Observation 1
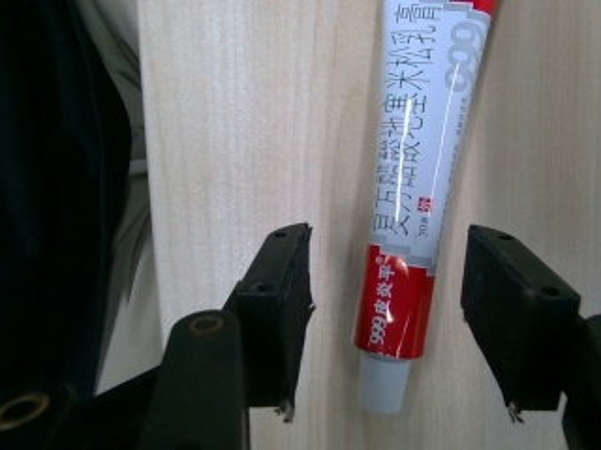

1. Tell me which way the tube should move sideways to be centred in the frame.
Left
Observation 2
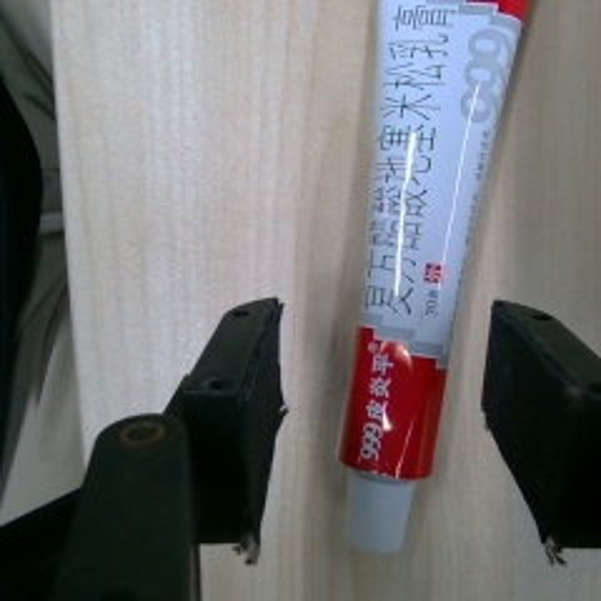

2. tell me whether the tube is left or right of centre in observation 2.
Right
